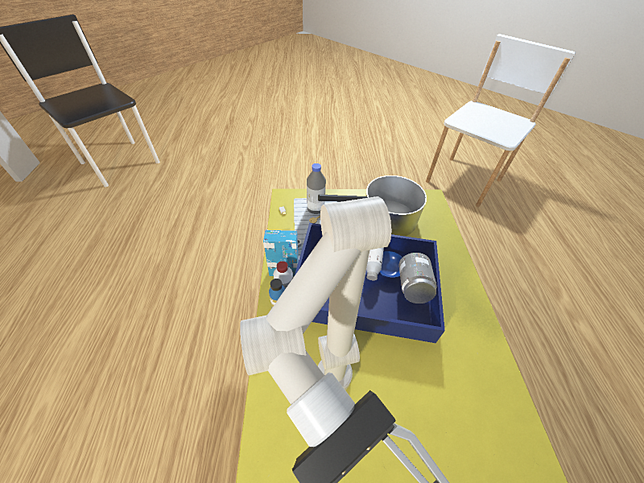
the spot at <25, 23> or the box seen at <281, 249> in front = The box seen at <281, 249>
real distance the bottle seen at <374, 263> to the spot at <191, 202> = 157 centimetres
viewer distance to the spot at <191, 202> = 205 centimetres
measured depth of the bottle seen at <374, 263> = 90 centimetres
